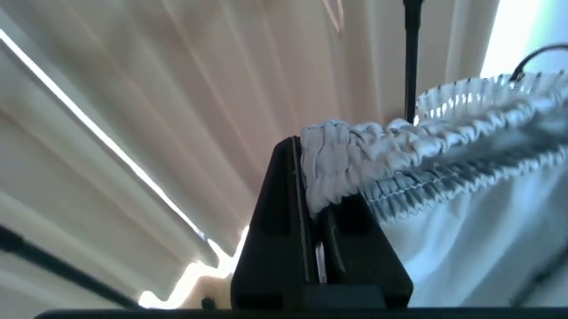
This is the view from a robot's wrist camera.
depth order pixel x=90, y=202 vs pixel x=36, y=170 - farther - Pixel x=90, y=202.
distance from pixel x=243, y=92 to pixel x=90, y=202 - 48.7 centimeters.
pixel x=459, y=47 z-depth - 113.4 centimeters.
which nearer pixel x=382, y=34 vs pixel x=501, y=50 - Pixel x=382, y=34.
